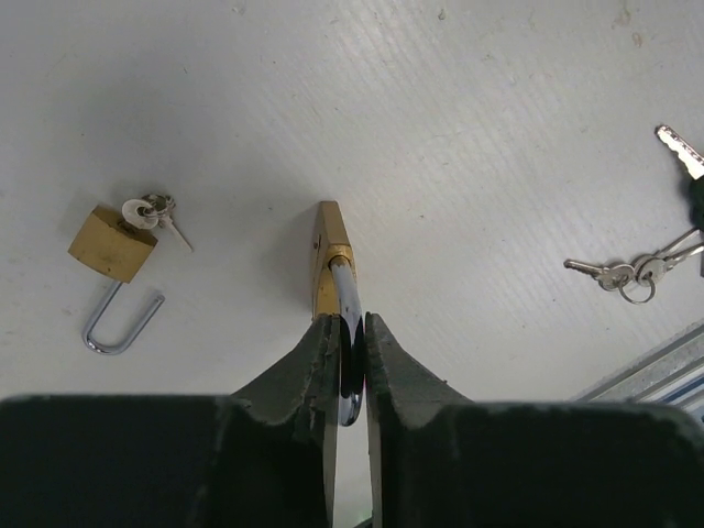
To move the brass padlock at <113, 248> toward the frame edge it is already nearest, should the wrist yaw right or left? Format: JSON

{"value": "right"}

Is the brass padlock at <113, 248> the wrong answer to 'which is more to the left in this image, the brass padlock at <113, 248> or the thin key at <668, 136>?'
Format: JSON

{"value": "no"}

With a dark bar growing down from the image's top, would the thin key at <668, 136> stay uncovered longer than the brass padlock at <113, 248>? Format: JSON

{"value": "no"}

